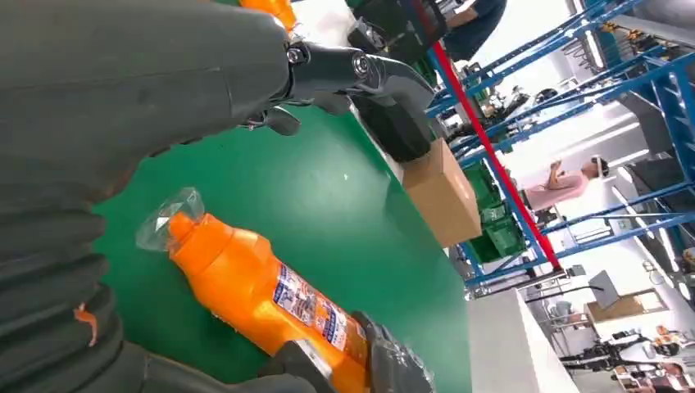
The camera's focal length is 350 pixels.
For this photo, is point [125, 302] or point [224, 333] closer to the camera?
Point [125, 302].

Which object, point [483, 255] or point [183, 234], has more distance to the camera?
Point [483, 255].

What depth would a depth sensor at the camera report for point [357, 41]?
106.4 centimeters.

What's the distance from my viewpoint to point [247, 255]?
28.6 centimeters.

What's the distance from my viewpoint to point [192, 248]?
27.4 centimeters.

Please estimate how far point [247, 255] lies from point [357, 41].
94.5 centimeters.

